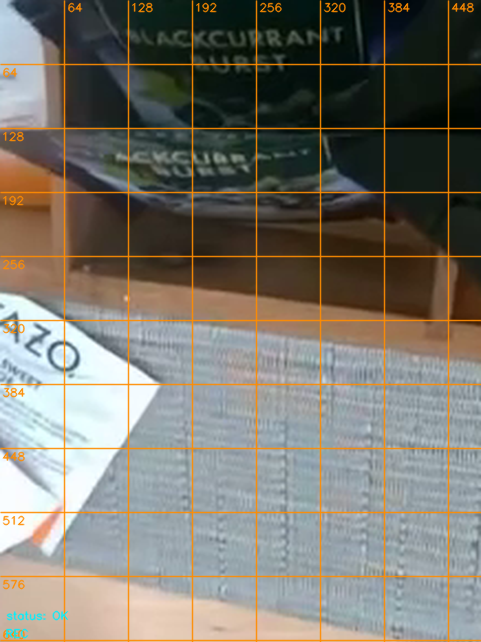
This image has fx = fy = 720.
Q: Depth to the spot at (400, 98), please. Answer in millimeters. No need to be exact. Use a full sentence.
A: The spot at (400, 98) appears at a camera distance of 82 millimetres.
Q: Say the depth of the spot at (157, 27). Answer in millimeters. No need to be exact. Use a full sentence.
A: By my estimate, the spot at (157, 27) is 107 millimetres from the camera.
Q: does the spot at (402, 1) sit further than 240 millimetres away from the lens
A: No.
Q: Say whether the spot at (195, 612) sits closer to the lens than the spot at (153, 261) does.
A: No.
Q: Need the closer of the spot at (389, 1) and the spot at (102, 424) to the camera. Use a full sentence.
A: Of the spot at (389, 1) and the spot at (102, 424), the shallower in depth is the spot at (389, 1).
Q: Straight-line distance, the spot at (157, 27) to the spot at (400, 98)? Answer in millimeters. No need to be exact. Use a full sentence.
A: The estimated distance from the spot at (400, 98) to the spot at (157, 27) is 45 millimetres.
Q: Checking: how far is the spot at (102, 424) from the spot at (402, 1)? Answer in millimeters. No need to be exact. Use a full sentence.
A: Going straight from the spot at (102, 424) to the spot at (402, 1) covers 161 millimetres.
